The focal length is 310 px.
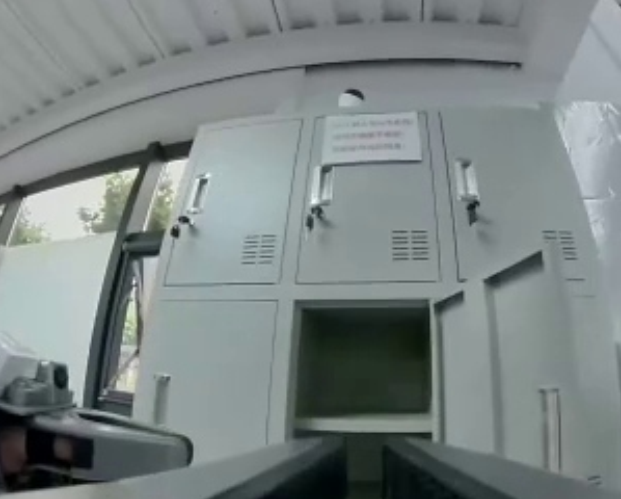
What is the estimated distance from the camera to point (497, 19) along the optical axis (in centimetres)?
132.2

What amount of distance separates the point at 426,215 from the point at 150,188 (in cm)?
185.8

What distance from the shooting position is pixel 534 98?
1.24m

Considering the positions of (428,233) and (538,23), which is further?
(538,23)

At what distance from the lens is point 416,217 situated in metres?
0.58

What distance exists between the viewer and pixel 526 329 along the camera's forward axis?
289 millimetres

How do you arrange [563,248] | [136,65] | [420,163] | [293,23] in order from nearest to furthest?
[563,248]
[420,163]
[293,23]
[136,65]

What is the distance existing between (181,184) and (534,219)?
2.596 ft

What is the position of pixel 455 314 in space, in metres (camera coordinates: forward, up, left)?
(0.437, -0.098, -0.221)

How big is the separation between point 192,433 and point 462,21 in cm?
205.3

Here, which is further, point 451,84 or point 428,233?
point 451,84

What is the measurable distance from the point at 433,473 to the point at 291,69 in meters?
1.88

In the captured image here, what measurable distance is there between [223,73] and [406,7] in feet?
3.39

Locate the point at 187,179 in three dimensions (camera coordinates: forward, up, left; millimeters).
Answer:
(761, 172, 301)

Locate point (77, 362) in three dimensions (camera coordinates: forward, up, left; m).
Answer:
(1.567, -0.606, 1.363)

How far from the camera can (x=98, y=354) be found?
4.606 ft

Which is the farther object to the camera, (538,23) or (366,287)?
(538,23)

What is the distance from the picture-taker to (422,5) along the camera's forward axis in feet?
4.45

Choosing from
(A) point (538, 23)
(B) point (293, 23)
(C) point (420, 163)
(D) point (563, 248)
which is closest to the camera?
(D) point (563, 248)

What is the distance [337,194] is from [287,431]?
0.46 m

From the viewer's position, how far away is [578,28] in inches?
38.39

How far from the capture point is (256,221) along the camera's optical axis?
656 millimetres

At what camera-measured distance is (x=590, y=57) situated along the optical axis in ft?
4.30
